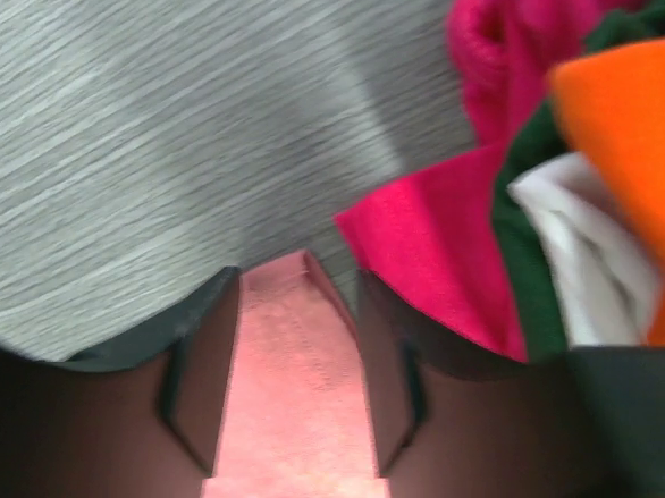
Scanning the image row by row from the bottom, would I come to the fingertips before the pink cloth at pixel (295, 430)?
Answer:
no
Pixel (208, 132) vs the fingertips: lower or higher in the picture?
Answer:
higher
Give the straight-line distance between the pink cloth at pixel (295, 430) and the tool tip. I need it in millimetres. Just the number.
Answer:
64
